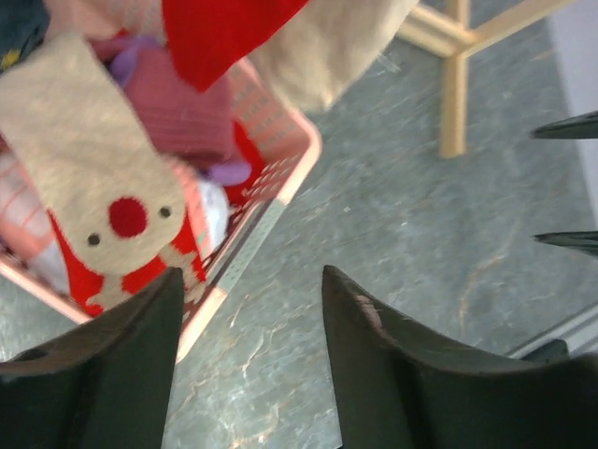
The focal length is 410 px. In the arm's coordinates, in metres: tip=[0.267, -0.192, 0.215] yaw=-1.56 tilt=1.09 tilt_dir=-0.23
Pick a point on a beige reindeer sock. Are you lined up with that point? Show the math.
Beige reindeer sock: pixel (88, 178)
Going straight down, the gripper lands at: (154, 283)
Error right in the picture ≈ -0.057 m
Error up in the picture ≈ 0.056 m
Picture right, in the arm's axes = (cos(yaw), sin(yaw)) = (cos(-1.56), sin(-1.56)) = (0.011, -1.000)
Picture up, in the arm's axes = (-sin(yaw), cos(yaw)) = (1.000, 0.011)
Move = error right · picture right + error up · picture up = -0.057 · (0.011, -1.000) + 0.056 · (1.000, 0.011) = (0.055, 0.058) m
New position = tip + move = (0.267, -0.192) + (0.055, 0.058) = (0.322, -0.134) m
Length of the move = √(0.055² + 0.058²) = 0.080 m
Lined up (within 0.02 m)? 0.080 ≥ 0.02, so no
